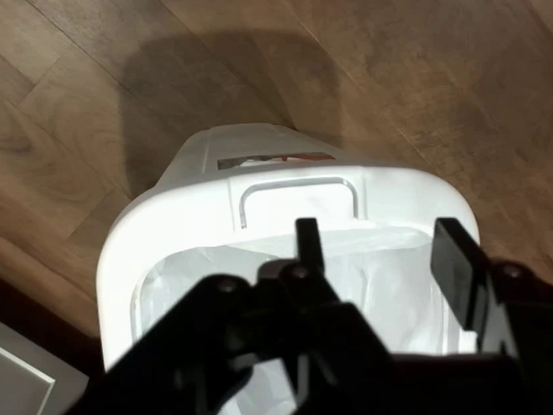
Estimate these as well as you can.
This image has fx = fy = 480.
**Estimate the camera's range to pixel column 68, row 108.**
87.6cm

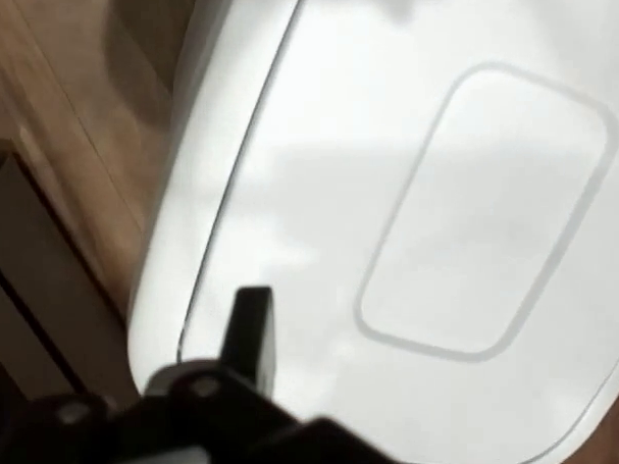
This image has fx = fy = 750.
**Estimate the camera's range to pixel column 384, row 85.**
35.3cm

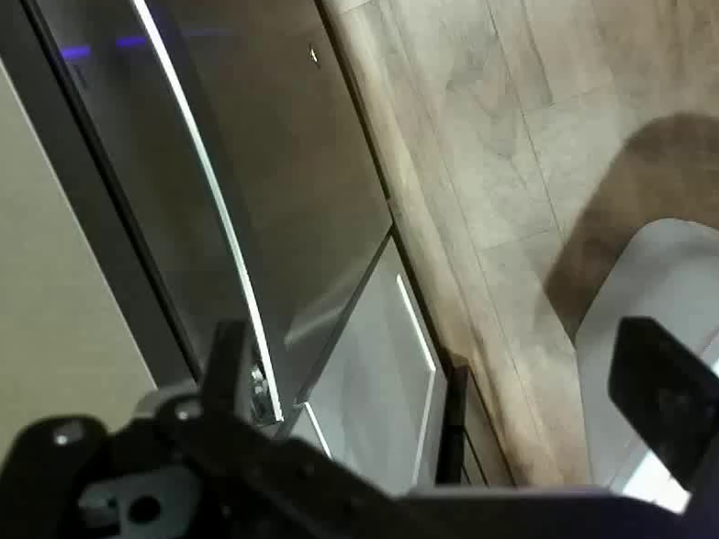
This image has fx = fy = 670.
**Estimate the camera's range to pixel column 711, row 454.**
10.2cm

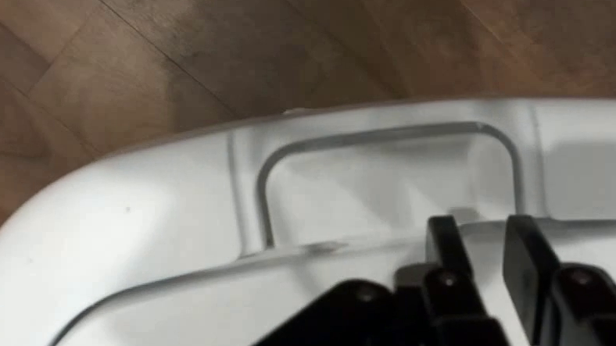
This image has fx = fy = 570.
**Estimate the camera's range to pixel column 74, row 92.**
77.9cm

